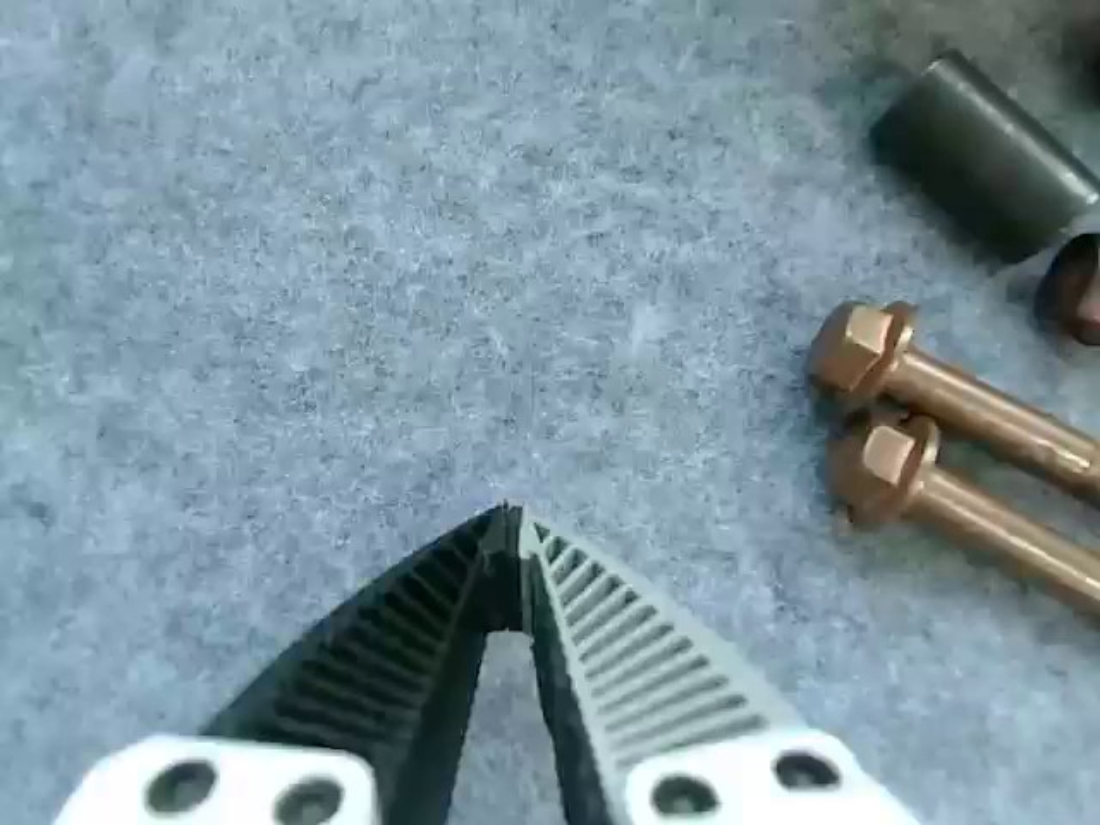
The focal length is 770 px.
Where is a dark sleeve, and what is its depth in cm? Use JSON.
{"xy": [989, 155], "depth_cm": 12.4}
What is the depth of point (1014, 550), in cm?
12.3
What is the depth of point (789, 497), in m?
0.134
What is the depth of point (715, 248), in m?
0.139
